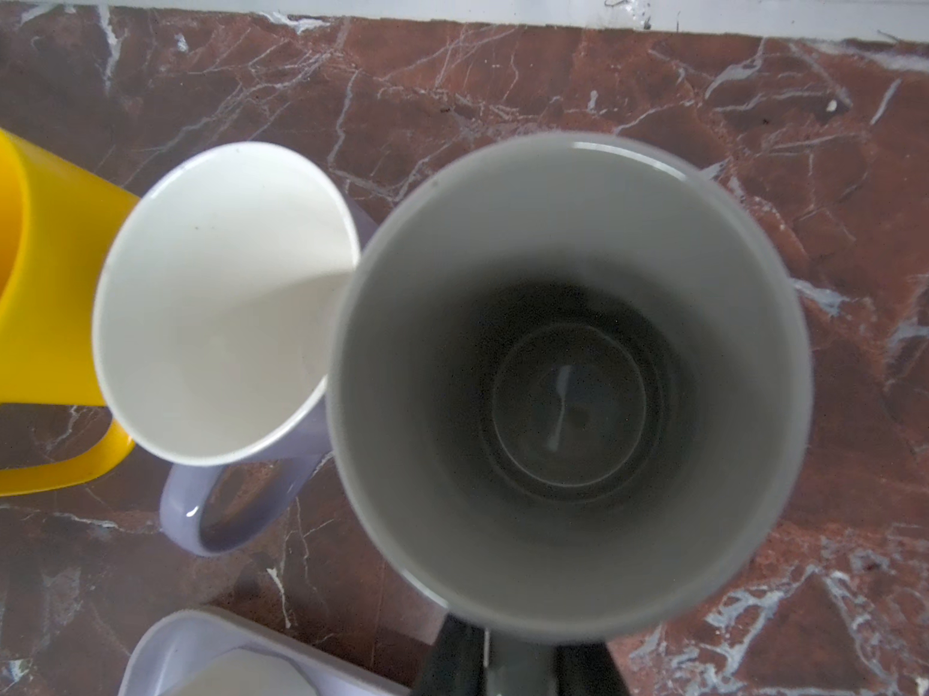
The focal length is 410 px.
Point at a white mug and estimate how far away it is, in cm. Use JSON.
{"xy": [234, 256], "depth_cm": 14.4}
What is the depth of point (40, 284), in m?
0.116
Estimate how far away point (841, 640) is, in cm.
15.0
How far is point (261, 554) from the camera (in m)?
0.194
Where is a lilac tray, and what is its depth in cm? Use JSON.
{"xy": [189, 637], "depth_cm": 18.9}
